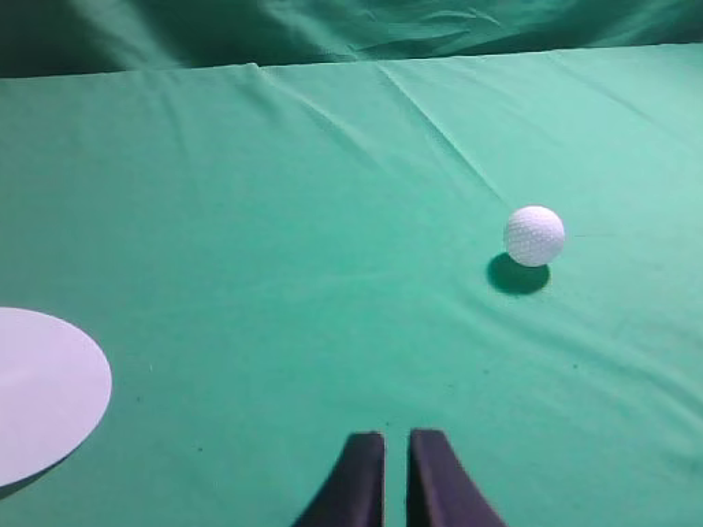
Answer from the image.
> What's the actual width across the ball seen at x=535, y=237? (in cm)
roughly 3.9 centimetres
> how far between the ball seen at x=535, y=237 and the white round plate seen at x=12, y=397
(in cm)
roughly 30.4 centimetres
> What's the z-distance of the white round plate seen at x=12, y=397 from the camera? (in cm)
roughly 32.3 centimetres
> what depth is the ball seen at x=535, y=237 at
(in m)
roughly 0.428 metres
